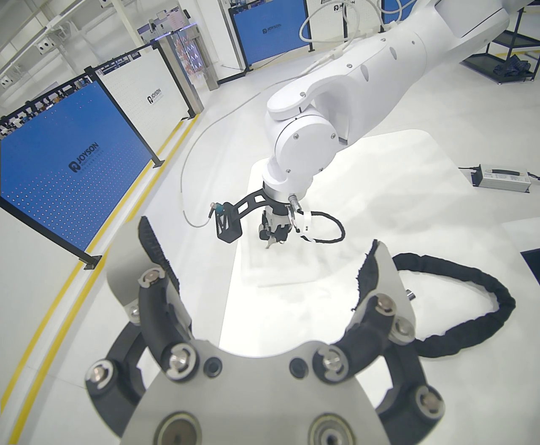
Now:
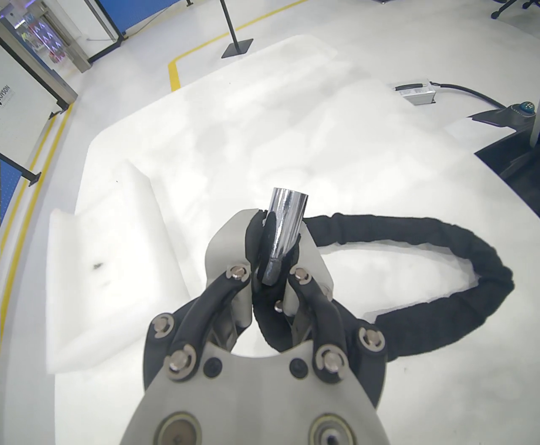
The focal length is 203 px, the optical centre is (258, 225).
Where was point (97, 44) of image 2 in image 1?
[228, 71]
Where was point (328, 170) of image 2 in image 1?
[420, 229]
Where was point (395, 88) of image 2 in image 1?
[491, 171]
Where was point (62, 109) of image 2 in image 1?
[190, 117]
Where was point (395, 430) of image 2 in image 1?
[430, 362]
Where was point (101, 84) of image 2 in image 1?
[224, 105]
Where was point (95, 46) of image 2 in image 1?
[226, 72]
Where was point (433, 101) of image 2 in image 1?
[527, 190]
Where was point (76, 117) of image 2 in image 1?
[199, 126]
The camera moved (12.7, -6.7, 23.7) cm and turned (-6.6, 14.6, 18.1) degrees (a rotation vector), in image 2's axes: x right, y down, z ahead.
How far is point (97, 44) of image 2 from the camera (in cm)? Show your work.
In image 1: (228, 71)
Lens distortion: too large to triangulate
Depth by eye ≈ 337.5 cm
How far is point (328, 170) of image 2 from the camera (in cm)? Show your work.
In image 1: (420, 229)
Lens distortion: too large to triangulate
Depth by eye ≈ 26.9 cm
